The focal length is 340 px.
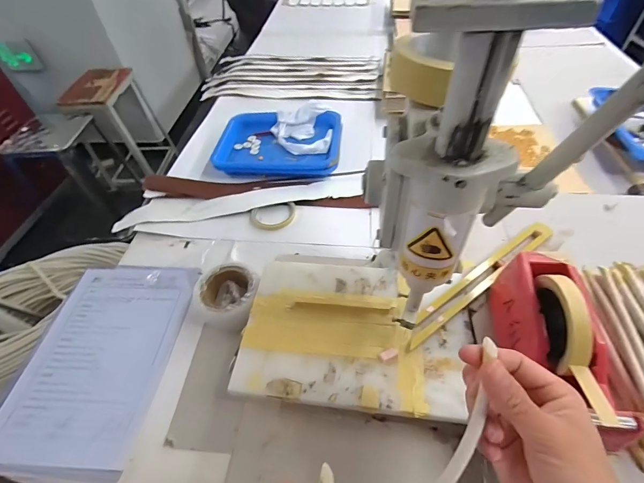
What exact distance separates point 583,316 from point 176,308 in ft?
1.76

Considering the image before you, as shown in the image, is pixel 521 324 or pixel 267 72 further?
pixel 267 72

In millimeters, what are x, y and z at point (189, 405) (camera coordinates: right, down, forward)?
(-177, 219, 448)

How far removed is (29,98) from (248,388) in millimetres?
1863

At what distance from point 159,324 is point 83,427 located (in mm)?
155

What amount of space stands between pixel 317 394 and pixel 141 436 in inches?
9.23

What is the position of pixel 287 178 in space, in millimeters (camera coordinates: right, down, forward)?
(-75, -137, 724)

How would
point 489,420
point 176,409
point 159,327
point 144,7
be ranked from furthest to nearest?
point 144,7 → point 159,327 → point 176,409 → point 489,420

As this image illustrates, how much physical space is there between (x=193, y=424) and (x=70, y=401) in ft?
0.57

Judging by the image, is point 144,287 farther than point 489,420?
Yes

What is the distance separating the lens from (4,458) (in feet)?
1.35

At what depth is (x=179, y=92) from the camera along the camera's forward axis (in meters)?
1.91

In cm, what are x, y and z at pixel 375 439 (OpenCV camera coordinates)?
(6.6, 24.3, 41.1)

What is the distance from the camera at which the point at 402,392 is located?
390 mm

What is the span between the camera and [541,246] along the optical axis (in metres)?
0.52

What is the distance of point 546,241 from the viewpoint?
0.52 m

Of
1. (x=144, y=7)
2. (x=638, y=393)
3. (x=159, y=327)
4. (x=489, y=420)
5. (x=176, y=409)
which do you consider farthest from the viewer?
(x=144, y=7)

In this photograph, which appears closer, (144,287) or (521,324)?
(521,324)

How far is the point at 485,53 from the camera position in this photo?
0.18 m

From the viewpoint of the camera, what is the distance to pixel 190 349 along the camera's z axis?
0.50 metres

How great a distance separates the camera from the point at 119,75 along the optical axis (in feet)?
4.80

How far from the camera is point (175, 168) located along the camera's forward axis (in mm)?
754

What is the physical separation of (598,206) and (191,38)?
2252mm
